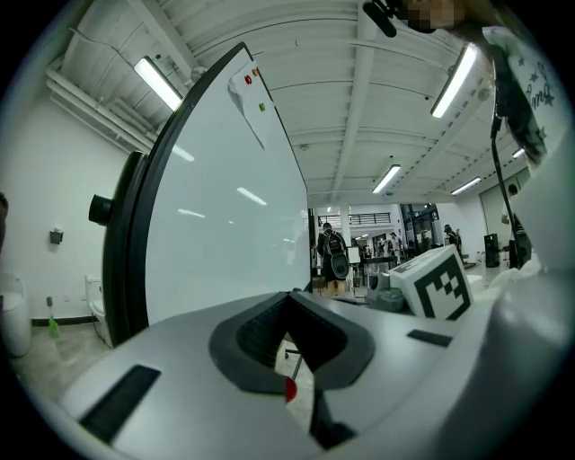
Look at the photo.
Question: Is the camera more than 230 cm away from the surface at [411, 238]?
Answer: yep

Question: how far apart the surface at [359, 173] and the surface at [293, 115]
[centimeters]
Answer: around 242.2 cm

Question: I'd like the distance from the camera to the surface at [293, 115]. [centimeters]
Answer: around 178.3 cm

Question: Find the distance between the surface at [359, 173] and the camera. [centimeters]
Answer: around 329.5 cm

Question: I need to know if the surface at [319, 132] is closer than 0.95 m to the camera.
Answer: nope

